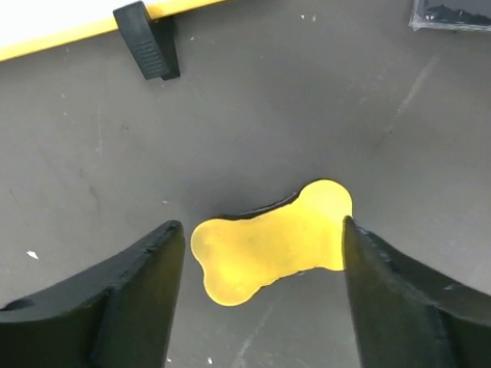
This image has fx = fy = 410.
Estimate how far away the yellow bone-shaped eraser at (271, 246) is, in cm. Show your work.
Actual size: about 6.4 cm
Edge pixels: (203, 271), (344, 220)
Size in the image = sqrt((344 - 203)^2 + (271 - 220)^2) = 150 px
Depth = focal length * actual size / size in the image = 410 * 6.4 / 150 = 17.5 cm
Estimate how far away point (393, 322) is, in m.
0.092
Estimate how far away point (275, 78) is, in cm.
18.9
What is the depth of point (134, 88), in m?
0.200
